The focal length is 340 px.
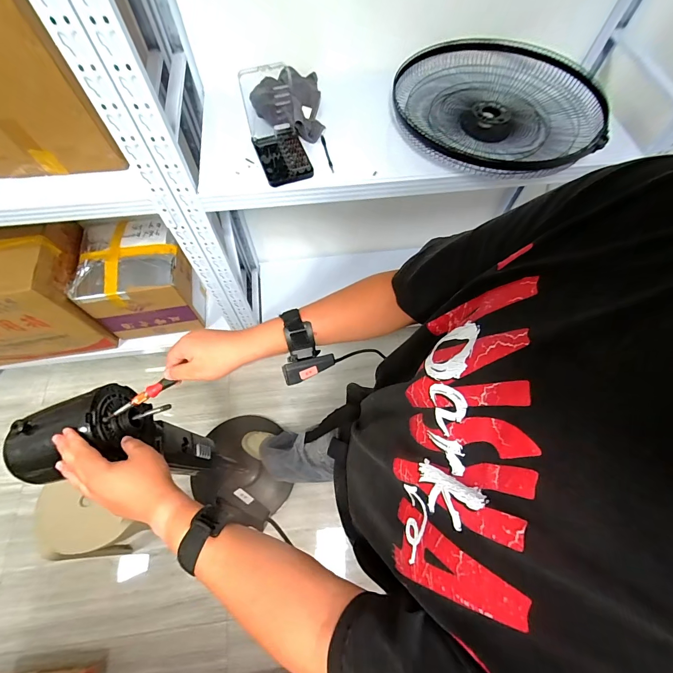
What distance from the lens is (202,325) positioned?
146.9 centimetres

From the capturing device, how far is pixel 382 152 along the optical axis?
3.297 feet

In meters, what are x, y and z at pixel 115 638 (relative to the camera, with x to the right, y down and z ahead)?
(-0.753, 1.029, 1.169)

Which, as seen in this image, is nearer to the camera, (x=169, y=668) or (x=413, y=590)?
(x=413, y=590)

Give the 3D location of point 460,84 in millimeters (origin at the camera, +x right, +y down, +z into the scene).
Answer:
(338, -688, 936)

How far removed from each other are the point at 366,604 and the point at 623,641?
19.0 cm

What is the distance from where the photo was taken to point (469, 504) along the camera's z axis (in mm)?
235

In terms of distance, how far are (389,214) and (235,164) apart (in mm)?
787

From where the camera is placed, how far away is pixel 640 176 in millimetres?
217

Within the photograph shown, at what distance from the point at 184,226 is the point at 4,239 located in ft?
2.313

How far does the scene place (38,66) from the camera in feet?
1.960

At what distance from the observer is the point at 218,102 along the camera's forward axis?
88.6 cm

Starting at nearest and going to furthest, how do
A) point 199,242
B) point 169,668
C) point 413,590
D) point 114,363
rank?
point 413,590 < point 199,242 < point 169,668 < point 114,363

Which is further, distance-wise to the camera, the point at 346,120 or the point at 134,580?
the point at 134,580

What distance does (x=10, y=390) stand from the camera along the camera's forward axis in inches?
59.75

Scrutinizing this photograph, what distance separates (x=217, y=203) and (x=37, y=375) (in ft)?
4.549

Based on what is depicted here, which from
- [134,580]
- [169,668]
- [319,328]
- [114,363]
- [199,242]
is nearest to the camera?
[319,328]

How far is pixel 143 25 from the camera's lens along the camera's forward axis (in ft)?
2.577

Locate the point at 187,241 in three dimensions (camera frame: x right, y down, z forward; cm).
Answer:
(-39.8, -25.4, 91.6)

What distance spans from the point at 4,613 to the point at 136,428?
4.629 ft

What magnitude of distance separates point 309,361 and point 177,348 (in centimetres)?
17.0

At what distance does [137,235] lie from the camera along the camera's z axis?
1250 mm
